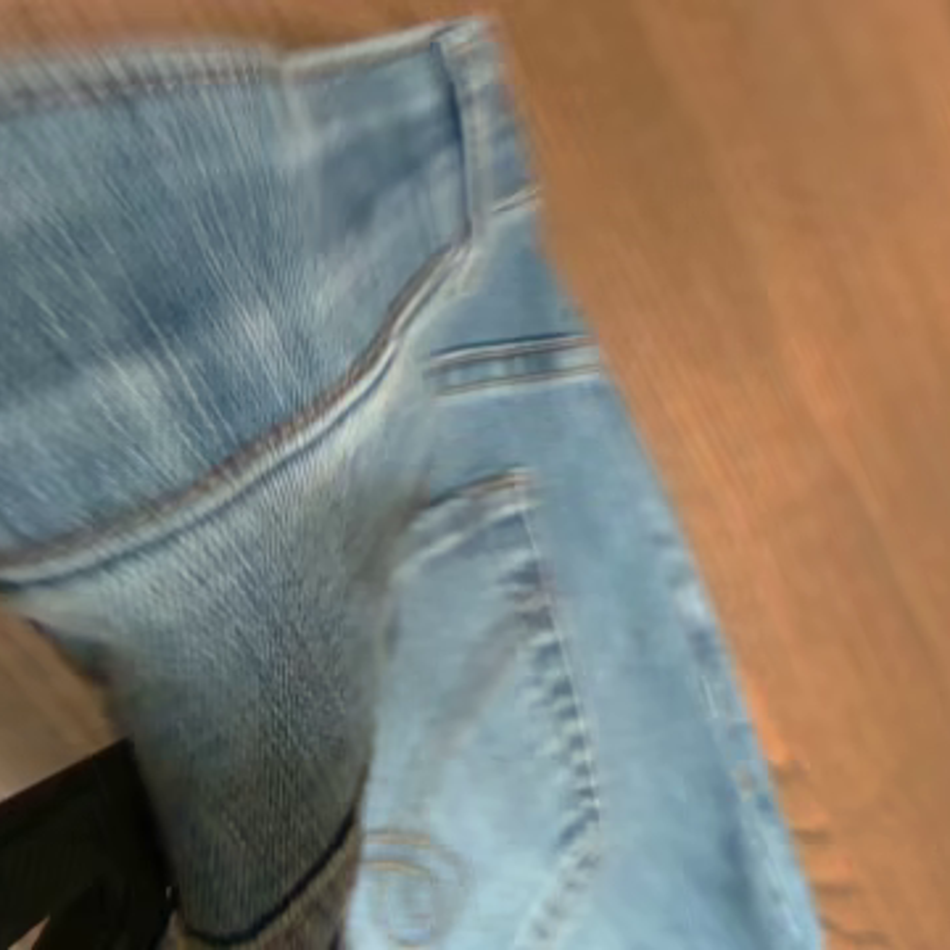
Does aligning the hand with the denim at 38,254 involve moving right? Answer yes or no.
no
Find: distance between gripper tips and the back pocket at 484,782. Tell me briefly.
Estimated at 6.0 in.
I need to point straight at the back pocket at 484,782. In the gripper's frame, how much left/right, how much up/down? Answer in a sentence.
The gripper should go 1.3 in left and 4.2 in down.
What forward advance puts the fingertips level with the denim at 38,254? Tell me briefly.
About 4.0 in, forward only.
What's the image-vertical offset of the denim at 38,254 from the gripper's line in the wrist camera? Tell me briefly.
Approximately 1.5 in up.
